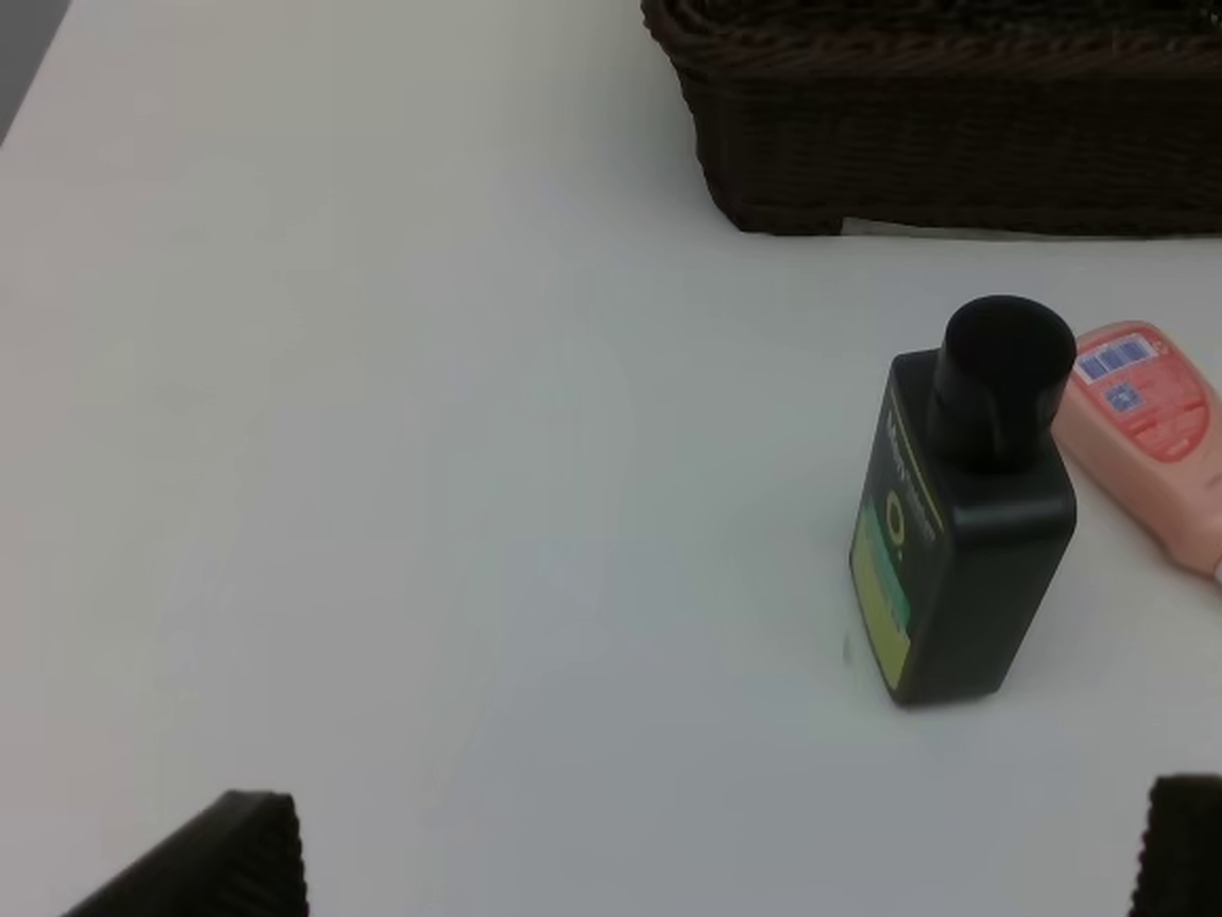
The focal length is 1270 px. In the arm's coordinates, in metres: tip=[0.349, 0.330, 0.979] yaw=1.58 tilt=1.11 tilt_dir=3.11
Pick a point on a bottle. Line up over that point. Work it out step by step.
Bottle: pixel (966, 528)
Where the gripper would land: below the picture
Error right in the picture ≈ 0.079 m
Error up in the picture ≈ 0.152 m
Picture right, in the arm's axes = (cos(yaw), sin(yaw)) = (cos(1.58), sin(1.58)) = (-0.009, 1.000)
Picture up, in the arm's axes = (-sin(yaw), cos(yaw)) = (-1.000, -0.009)
Move = error right × picture right + error up × picture up = 0.079 × (-0.009, 1.000) + 0.152 × (-1.000, -0.009) = (-0.153, 0.078) m
Target = tip + move = (0.349, 0.330) + (-0.153, 0.078) = (0.196, 0.408) m
Distance to move = √((-0.153)² + 0.078²) = 0.172 m
Lined up before moving (within 0.02 m)? 0.172 ≥ 0.02, so no
